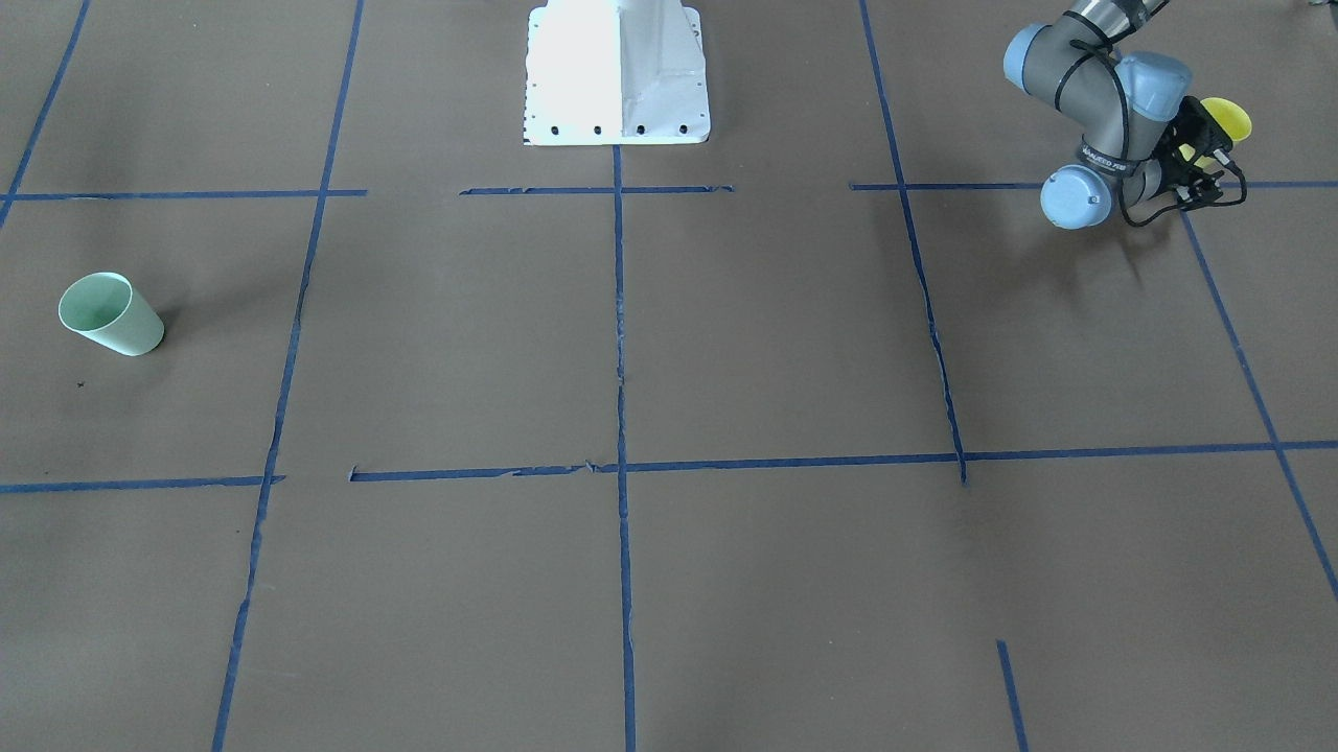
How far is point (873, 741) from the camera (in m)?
0.729
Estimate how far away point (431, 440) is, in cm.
84.2
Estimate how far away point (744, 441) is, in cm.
85.4
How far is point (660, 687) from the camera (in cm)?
74.4
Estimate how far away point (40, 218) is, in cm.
93.3
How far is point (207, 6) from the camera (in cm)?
110.3
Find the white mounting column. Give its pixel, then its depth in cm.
(599, 72), 99.7 cm
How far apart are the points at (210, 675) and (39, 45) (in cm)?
97.1
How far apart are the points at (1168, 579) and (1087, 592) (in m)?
0.098
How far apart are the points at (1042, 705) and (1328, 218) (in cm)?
84.4
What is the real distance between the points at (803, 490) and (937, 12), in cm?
85.4
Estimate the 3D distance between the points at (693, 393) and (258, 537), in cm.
50.9
